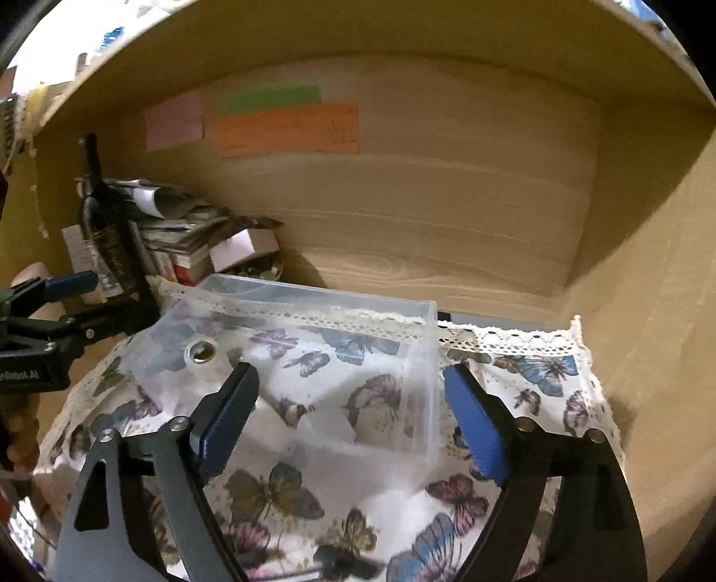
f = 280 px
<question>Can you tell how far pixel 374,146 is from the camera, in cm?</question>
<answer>29.1</answer>
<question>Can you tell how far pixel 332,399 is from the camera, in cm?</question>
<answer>24.7</answer>
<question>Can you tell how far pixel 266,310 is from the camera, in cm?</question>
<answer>33.6</answer>
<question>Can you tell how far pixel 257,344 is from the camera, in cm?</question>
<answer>30.6</answer>
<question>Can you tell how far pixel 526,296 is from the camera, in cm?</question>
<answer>34.0</answer>
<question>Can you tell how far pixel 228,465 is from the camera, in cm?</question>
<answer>17.9</answer>
